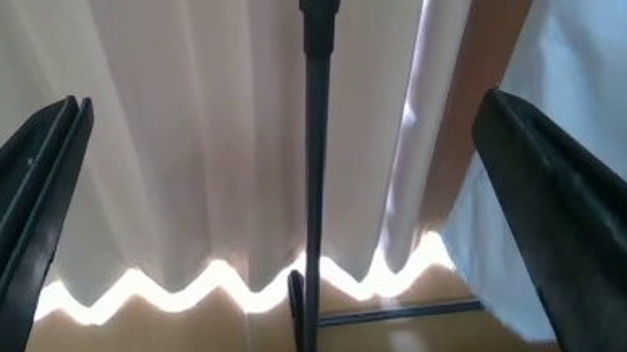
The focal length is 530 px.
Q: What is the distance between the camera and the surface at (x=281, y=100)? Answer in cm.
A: 72.1 centimetres
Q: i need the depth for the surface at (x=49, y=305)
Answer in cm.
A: 103.0 centimetres
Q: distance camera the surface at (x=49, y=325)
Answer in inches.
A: 40.7 inches
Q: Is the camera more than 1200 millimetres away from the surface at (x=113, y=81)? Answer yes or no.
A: No
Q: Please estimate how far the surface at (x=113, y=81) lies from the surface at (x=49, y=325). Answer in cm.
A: 64.6 centimetres
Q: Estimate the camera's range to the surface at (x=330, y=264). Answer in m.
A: 1.124 metres
